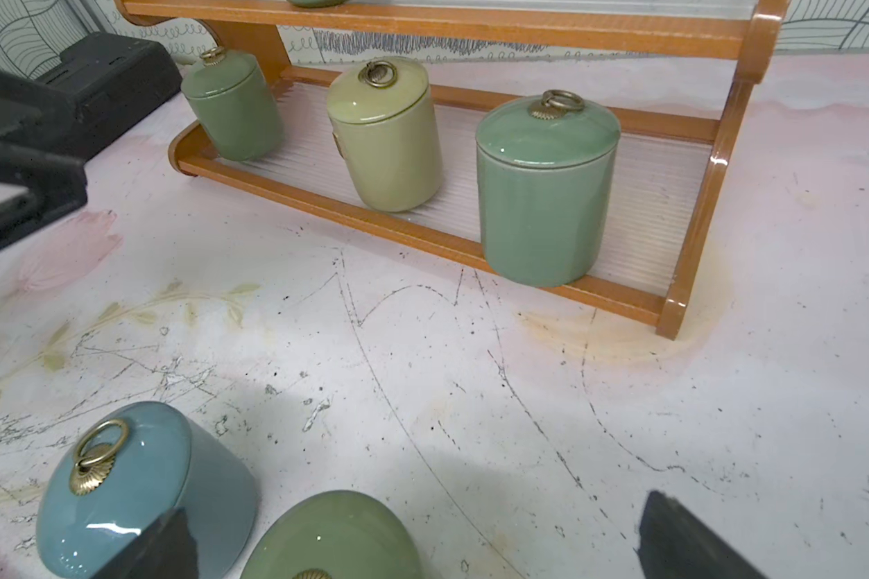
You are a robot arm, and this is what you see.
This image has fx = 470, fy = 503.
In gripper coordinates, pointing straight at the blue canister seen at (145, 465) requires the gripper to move down.
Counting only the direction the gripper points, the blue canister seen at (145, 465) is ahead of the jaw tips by 3.5 inches.
